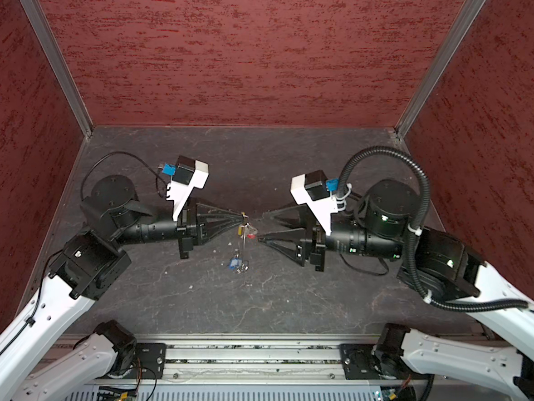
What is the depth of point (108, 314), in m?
0.83
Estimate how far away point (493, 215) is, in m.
0.84
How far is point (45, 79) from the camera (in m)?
1.00
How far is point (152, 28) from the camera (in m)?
0.96
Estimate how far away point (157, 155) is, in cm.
115.9
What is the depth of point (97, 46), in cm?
101.1
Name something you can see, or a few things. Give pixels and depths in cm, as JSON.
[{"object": "white slotted cable duct", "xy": [68, 400], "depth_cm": 55.6}, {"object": "aluminium mounting rail", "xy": [192, 362], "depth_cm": 76.7}]
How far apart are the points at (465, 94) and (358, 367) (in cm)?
79.4
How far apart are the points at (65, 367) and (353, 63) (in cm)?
106.3
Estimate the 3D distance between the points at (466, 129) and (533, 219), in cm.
30.2
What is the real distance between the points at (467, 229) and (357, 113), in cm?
50.8
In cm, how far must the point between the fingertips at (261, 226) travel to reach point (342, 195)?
14.6
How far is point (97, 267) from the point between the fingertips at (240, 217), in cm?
22.1
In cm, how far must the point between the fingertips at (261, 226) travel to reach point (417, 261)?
22.3
